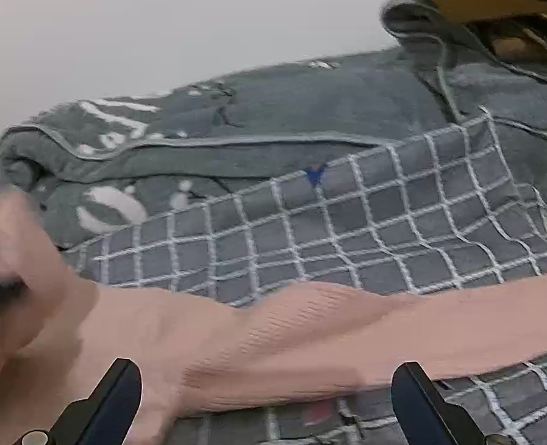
- camera-to-grey checked blanket at <357, 229> distance: 15.1 in
- lens-to-pixel <461, 34> distance: 15.3 in
- the grey quilt at <259, 137> z distance from camera: 16.9 in
